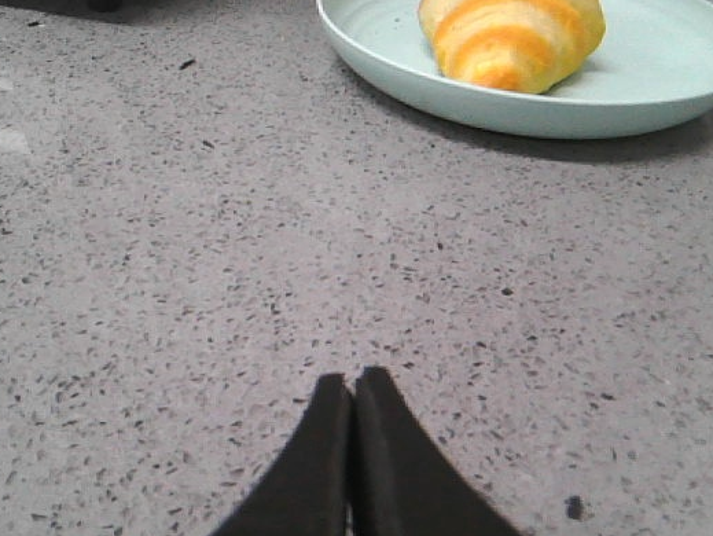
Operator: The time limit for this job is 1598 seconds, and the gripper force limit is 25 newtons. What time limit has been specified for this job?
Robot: 1598 seconds
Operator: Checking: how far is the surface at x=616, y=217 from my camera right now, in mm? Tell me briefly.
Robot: About 240 mm from the camera.
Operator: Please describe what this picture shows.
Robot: The picture shows a speckled grey surface with a pale blue-green dish holding a yellow and orange item that resembles a pastry, while dark gripper fingers are visible at the bottom edge.
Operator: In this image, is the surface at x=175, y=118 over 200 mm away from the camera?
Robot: yes
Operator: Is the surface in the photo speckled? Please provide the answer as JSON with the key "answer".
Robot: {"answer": "yes"}
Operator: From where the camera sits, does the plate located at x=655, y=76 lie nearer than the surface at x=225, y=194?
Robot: no
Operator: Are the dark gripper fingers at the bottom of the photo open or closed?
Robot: The gripper fingers appear to be closed.
